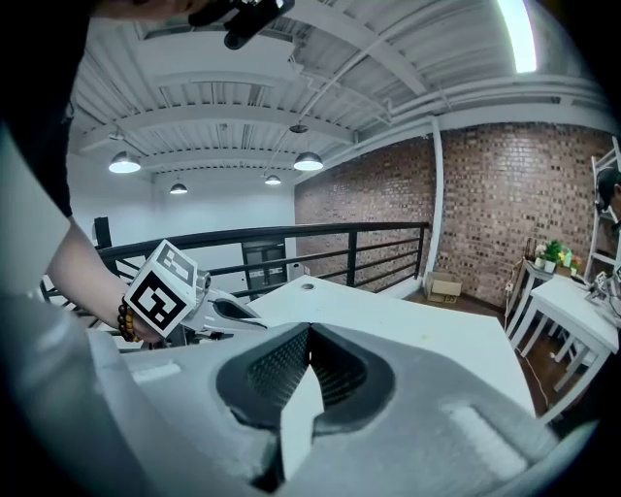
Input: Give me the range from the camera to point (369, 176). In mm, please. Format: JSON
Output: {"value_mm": 2635}
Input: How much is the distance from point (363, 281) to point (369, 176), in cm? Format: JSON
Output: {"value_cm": 230.2}
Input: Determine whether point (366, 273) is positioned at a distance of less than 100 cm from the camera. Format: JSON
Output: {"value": false}
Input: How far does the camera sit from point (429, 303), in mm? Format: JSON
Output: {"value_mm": 1508}
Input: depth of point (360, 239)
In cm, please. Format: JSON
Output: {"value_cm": 313.1}
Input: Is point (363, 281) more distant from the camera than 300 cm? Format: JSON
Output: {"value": false}
